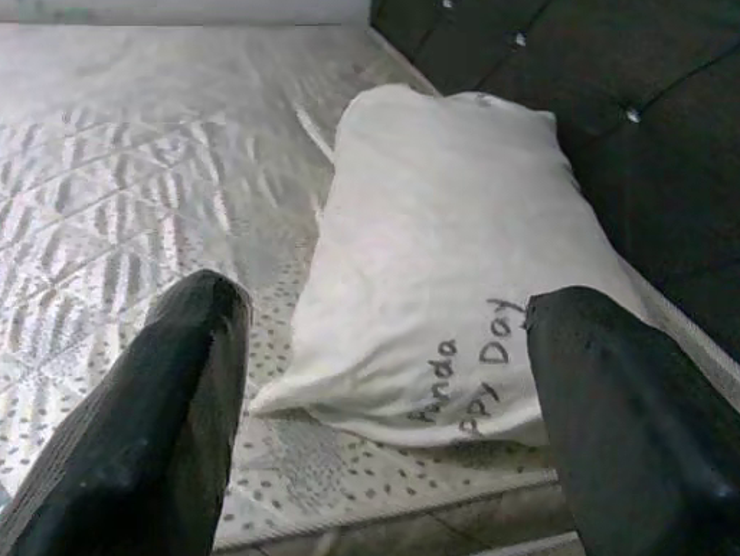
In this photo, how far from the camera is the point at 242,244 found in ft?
2.538

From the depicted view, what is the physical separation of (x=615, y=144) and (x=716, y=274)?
23.0cm

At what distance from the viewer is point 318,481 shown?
0.515m

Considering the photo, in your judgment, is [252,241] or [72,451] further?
[252,241]

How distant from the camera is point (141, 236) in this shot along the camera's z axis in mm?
756

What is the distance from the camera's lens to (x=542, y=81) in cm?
97.5

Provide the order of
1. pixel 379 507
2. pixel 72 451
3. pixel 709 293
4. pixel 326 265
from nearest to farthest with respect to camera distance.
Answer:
pixel 72 451 < pixel 379 507 < pixel 326 265 < pixel 709 293

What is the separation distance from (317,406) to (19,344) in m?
0.320

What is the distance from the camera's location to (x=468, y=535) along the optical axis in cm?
54.1

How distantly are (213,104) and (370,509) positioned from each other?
85.2 cm

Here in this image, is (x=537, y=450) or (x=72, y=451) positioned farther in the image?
(x=537, y=450)

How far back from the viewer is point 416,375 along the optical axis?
512 millimetres

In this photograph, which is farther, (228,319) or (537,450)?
(537,450)

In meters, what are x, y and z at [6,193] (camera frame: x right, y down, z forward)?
(-0.509, -0.118, 0.795)

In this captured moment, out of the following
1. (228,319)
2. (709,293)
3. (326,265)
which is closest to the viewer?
(228,319)

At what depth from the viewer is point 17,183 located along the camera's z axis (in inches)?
32.28

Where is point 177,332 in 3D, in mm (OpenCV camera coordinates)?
(-25, 7, 75)

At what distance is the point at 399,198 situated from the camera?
2.062 feet

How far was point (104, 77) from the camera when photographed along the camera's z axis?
1149mm

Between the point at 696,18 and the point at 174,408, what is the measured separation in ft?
2.713

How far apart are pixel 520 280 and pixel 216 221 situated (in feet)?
1.470

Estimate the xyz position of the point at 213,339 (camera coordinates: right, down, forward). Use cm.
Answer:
(-2.1, 0.8, 7.6)

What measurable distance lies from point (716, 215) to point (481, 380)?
0.415 meters
